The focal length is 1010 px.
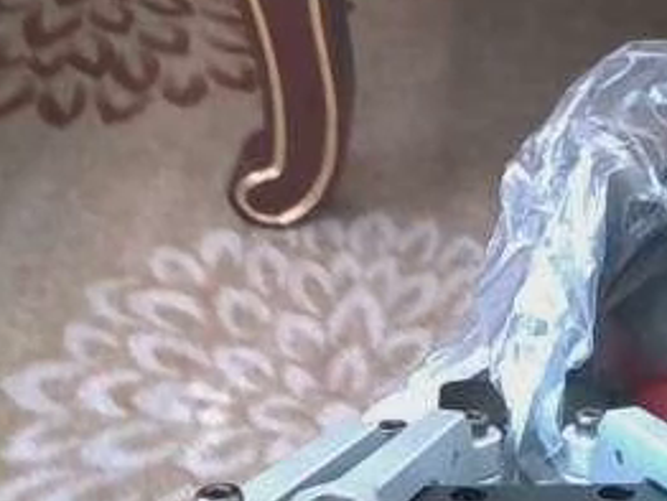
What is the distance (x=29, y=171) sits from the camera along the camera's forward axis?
0.877m

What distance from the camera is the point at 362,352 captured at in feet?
2.481

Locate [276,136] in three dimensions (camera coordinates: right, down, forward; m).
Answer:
(-0.043, -0.090, 0.789)

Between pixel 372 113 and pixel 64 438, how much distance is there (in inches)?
17.15

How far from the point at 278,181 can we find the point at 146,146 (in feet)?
0.523

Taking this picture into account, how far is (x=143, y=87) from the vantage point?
3.208 ft

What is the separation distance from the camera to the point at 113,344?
74.8 cm

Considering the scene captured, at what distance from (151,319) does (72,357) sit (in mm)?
62

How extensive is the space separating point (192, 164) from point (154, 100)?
102 mm

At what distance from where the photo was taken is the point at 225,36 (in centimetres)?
105.0

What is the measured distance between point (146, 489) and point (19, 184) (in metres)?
0.320

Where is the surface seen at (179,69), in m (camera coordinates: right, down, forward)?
(-0.150, -0.179, 1.003)

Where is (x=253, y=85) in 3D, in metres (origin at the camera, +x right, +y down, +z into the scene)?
(-0.077, -0.163, 0.990)

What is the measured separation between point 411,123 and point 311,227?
0.182 m

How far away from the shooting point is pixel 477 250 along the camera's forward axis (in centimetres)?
84.5

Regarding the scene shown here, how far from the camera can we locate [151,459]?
681 millimetres

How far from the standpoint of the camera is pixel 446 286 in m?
0.808

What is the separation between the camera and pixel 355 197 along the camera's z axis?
883 millimetres
